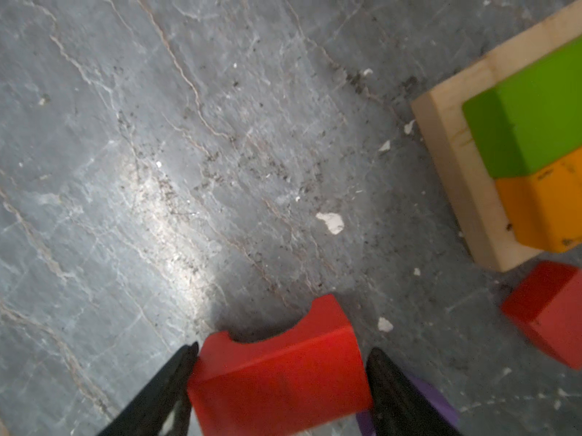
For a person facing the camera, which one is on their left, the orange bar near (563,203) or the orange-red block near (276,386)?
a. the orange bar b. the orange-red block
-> a. the orange bar
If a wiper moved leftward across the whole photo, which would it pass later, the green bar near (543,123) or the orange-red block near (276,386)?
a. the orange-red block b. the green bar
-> a. the orange-red block
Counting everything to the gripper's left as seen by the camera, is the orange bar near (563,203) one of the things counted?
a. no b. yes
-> a. no
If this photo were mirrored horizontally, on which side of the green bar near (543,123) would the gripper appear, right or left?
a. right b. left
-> a. right
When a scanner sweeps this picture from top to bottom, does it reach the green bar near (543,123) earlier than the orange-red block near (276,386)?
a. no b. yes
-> b. yes
